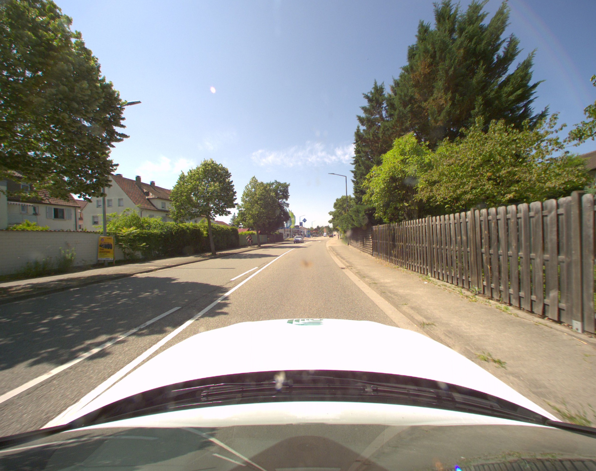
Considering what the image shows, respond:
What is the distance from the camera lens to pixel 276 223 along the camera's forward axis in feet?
146

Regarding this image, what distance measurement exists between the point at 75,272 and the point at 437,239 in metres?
13.6

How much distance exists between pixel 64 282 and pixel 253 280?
5823 millimetres

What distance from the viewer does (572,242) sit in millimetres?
3090

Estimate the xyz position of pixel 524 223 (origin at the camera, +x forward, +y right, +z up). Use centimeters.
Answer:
(381, 380, 18)

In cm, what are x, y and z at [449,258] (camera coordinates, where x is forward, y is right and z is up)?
(590, 391, -63)

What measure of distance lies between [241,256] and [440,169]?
13.4 metres

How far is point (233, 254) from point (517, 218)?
17407mm

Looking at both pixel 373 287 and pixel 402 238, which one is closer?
pixel 373 287

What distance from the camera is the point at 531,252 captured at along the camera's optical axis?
3.69m

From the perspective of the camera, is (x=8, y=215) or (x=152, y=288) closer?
(x=152, y=288)

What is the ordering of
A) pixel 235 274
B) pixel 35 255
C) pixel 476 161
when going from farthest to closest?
1. pixel 35 255
2. pixel 235 274
3. pixel 476 161

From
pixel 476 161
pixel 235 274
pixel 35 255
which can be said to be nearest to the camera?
pixel 476 161

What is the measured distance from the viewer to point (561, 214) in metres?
3.23

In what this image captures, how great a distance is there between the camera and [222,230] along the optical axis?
81.0 feet

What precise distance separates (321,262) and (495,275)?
815cm

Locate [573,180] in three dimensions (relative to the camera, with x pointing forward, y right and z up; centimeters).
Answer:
(515, 626, 122)

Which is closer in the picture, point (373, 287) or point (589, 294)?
point (589, 294)

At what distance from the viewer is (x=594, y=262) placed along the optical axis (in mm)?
2845

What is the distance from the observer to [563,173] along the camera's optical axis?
15.7 ft

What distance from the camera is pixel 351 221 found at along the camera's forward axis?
16.9 m

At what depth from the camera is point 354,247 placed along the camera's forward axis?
22760 mm

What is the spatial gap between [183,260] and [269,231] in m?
29.3
